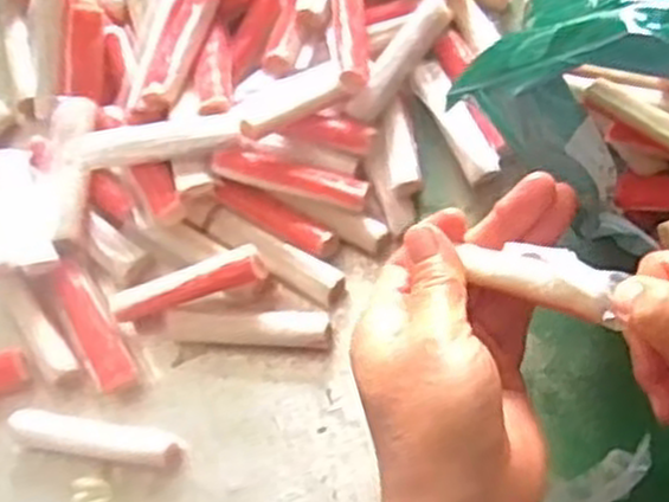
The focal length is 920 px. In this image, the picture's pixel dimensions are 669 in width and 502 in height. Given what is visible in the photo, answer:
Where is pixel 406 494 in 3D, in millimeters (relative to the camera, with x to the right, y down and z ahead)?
(26, 87, 328)

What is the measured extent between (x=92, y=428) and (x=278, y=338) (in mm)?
108

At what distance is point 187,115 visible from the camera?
561 mm

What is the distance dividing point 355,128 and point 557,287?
0.219 m

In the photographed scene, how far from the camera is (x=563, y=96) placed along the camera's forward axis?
0.453 meters

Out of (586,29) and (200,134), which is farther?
(200,134)

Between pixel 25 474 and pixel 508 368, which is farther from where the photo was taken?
pixel 25 474

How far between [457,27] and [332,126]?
0.309ft

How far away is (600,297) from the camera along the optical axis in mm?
352

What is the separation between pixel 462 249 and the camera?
1.275 ft

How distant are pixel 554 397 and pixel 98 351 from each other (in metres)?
0.248

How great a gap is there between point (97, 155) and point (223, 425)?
0.564ft

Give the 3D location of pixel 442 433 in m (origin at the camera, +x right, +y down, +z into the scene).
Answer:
(0.038, 0.065, 0.325)

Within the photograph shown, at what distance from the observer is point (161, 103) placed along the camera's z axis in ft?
1.883

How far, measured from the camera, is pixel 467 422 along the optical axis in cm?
32.5

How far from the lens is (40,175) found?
23.67 inches

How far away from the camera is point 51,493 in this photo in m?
0.523

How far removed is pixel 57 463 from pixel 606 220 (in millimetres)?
314

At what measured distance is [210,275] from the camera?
0.521 metres

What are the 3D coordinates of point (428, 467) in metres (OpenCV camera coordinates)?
(0.033, 0.076, 0.324)
